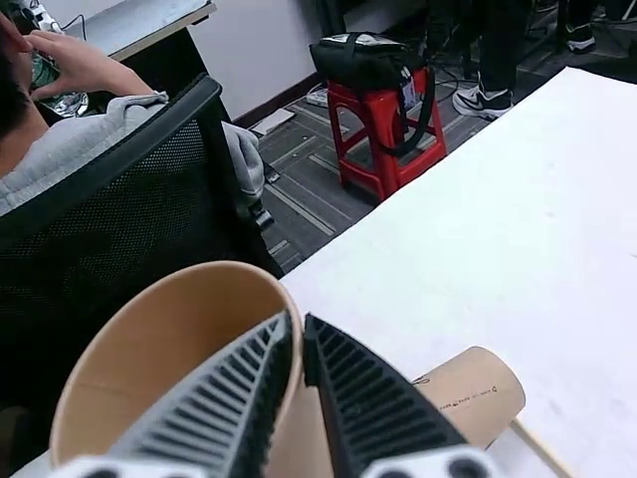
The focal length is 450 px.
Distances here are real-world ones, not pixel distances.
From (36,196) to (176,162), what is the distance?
163 mm

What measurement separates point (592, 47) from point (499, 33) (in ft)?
2.202

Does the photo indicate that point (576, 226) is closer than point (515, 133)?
Yes

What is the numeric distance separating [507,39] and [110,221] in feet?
5.539

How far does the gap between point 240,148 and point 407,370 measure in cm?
45.2

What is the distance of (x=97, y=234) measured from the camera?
19.54 inches

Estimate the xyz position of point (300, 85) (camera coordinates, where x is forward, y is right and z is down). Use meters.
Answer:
(2.470, -0.102, -0.846)

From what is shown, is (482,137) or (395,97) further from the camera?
(395,97)

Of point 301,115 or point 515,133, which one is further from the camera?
point 301,115

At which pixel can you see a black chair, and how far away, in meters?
(109,229), 0.505 meters

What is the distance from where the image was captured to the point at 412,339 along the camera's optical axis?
39.8cm

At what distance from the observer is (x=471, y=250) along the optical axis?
17.69 inches

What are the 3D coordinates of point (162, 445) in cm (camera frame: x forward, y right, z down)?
(8.2, -2.8, 3.7)

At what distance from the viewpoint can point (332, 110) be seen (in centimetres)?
165.8

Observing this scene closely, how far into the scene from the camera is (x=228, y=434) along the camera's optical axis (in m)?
0.087

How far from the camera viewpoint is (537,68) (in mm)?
2050

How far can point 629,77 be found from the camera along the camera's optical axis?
180.8 cm

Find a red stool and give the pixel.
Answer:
(383, 129)

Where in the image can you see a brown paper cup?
(169, 349)

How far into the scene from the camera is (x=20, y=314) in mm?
504
